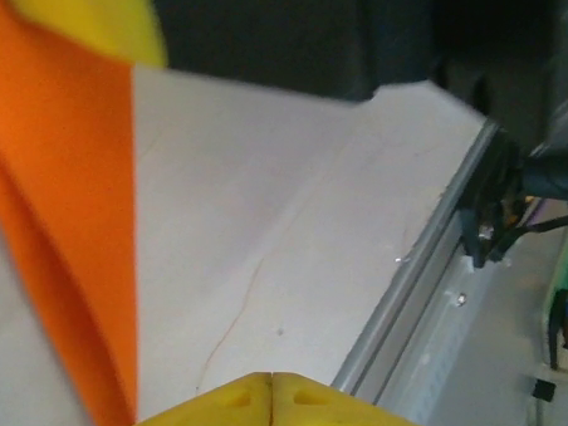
[request] Depth reading at pixel (35, 21)? (in centimeters) Format: JSON
[reply] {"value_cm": 9.5}
[request] Let me know the depth of pixel (478, 319). (in centimeters) Format: JSON
[reply] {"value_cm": 40.8}
[request] Quick one: how much further out is pixel (260, 287) than pixel (59, 409)? (in centimeters) Format: JSON
[reply] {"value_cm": 5.6}
[request] Which is nearest the camera out of pixel (187, 375) and pixel (415, 334)? Format: JSON
[reply] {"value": "pixel (187, 375)"}
[request] If I'm looking through this camera, how far away is pixel (450, 290)? (in centimeters) Format: JSON
[reply] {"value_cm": 33.9}
